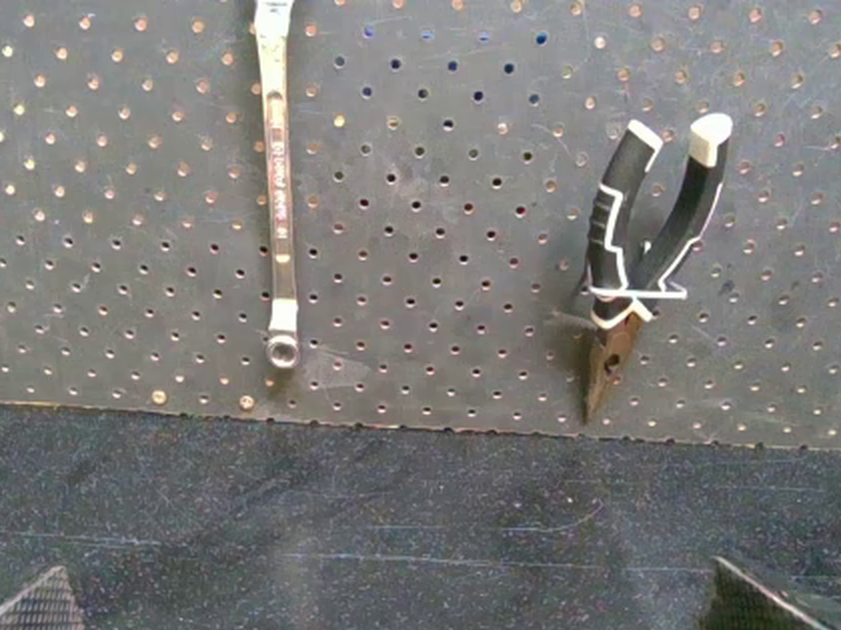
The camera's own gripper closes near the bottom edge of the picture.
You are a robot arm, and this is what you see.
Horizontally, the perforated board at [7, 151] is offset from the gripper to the left.
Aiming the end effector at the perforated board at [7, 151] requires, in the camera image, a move up.
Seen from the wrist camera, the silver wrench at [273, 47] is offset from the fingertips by 2 inches left.
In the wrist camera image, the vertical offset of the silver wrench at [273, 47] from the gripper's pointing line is 3 inches up.
